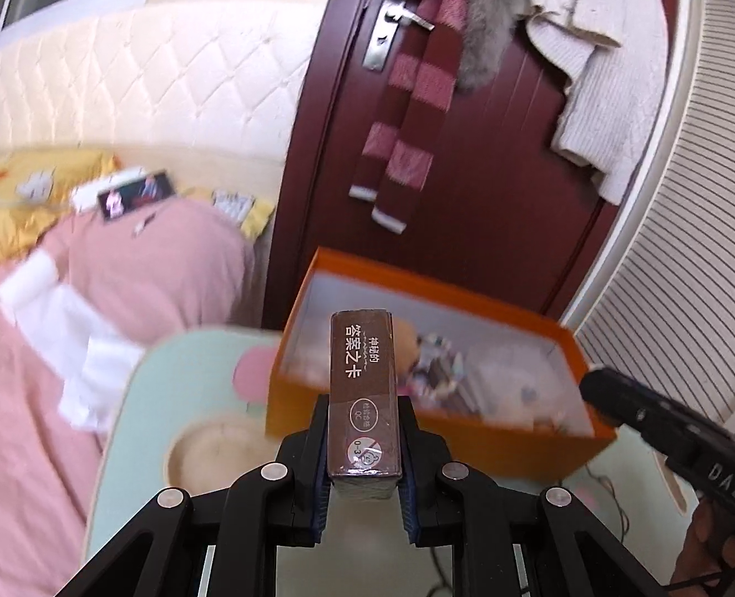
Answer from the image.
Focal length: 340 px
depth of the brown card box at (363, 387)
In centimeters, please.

9.3 cm

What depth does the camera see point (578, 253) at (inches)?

30.4 in

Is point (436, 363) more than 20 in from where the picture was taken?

No

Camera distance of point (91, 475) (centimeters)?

17.7 cm

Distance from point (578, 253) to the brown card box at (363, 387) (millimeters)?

892 mm

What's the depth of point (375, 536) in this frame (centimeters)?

15.9 cm

